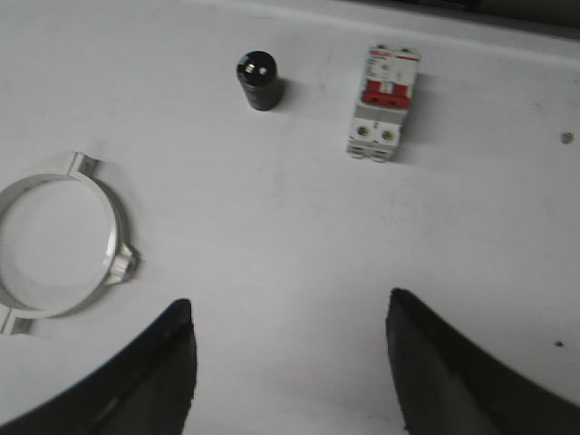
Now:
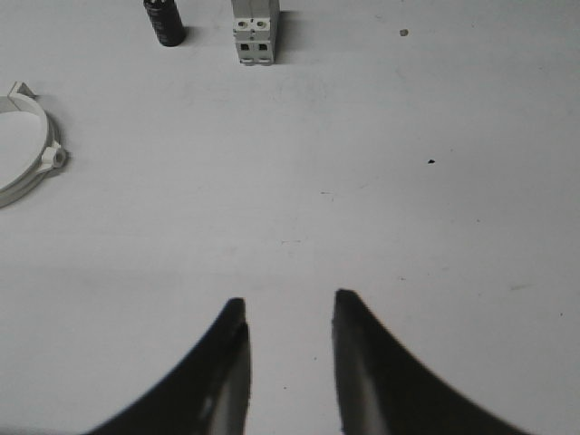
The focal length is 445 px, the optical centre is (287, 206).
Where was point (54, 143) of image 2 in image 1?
[124, 249]
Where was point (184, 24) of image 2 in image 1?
[281, 77]
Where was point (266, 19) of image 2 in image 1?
[395, 126]
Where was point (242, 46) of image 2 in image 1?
[355, 148]
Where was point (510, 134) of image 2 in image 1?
out of view
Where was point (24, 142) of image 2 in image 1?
[88, 227]
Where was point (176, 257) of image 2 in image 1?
[255, 419]
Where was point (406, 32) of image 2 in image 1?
[570, 137]
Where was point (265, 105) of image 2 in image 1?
[371, 225]
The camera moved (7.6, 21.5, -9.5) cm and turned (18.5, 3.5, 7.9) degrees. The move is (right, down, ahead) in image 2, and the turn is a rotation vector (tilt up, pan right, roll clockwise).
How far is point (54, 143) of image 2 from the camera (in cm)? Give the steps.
Same point in image 1: (124, 249)
Lens distortion: small
Corrected for the turn = (124, 249) rotated by (-18.5, -3.5, -7.9) degrees = (93, 435)
Parallax in y = 435 − 143 = 292 px
Pixels from centre = 435 − 206 = 229 px
Depth = (focal length × move down − pixels from centre × move ahead) ÷ parallax = (445 × 21.5 − 229 × (-9.5)) ÷ 292 = (9567.5 − (-2175.5)) ÷ 292 = 11743 ÷ 292 = 40.2 cm
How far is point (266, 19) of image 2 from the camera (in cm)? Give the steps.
Same point in image 1: (395, 126)
Lens distortion: small
Corrected for the turn = (395, 126) rotated by (-18.5, -3.5, -7.9) degrees = (364, 259)
Parallax in y = 259 − 19 = 240 px
Pixels from centre = 259 − 206 = 53 px
Depth = (focal length × move down − pixels from centre × move ahead) ÷ parallax = (445 × 21.5 − 53 × (-9.5)) ÷ 240 = (9567.5 − (-503.5)) ÷ 240 = 10071 ÷ 240 = 42.0 cm
